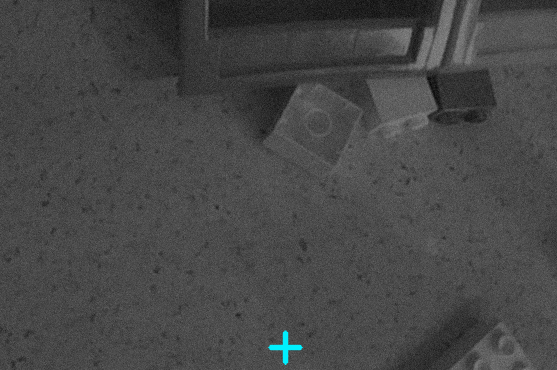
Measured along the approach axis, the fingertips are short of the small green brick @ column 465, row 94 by 22.6 cm.
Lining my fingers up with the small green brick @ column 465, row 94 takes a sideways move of 8.4 cm right.
